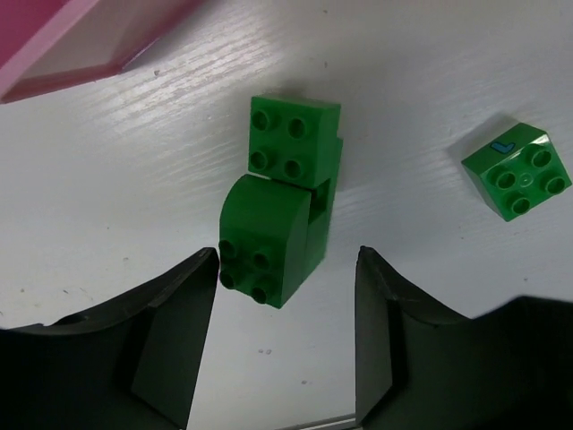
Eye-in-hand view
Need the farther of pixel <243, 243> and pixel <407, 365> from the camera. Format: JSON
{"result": "pixel <243, 243>"}
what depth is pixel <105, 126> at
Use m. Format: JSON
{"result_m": 0.169}
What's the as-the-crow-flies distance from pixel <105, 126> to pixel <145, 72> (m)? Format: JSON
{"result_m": 0.035}
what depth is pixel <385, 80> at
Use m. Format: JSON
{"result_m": 0.156}
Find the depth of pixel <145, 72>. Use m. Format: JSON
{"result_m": 0.158}
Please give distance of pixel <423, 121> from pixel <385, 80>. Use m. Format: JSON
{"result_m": 0.027}
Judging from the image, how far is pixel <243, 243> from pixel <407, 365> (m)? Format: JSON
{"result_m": 0.076}
